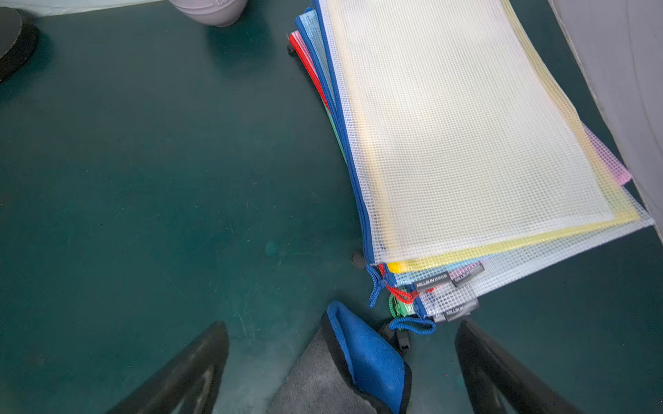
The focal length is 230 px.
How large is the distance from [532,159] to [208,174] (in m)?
0.358

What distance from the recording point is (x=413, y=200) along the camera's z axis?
22.9 cm

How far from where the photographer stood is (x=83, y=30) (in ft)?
1.212

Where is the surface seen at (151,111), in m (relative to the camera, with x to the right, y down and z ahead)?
(-0.243, -0.119, 0.314)

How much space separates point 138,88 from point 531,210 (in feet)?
1.645

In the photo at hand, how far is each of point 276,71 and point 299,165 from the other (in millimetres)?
138

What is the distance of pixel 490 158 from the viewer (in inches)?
9.38

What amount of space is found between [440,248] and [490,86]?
0.618 ft

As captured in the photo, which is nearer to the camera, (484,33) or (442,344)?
(442,344)

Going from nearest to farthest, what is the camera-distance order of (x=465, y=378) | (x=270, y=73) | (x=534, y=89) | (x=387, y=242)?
1. (x=465, y=378)
2. (x=387, y=242)
3. (x=534, y=89)
4. (x=270, y=73)

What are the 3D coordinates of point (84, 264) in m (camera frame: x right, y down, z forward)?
(-0.278, 0.062, 0.261)

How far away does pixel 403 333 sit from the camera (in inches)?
8.63

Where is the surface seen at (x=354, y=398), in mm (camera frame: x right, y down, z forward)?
(19, 144, 186)

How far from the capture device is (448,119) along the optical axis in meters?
0.253

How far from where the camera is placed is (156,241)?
0.265 m

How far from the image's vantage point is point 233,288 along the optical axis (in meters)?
0.246

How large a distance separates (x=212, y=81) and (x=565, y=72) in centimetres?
46.1

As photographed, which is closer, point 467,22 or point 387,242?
point 387,242

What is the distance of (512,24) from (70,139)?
0.590 m

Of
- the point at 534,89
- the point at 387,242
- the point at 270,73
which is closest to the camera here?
the point at 387,242

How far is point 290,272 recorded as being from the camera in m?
0.248

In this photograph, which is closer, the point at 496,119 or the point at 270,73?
the point at 496,119

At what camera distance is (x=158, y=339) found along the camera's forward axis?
0.774 feet
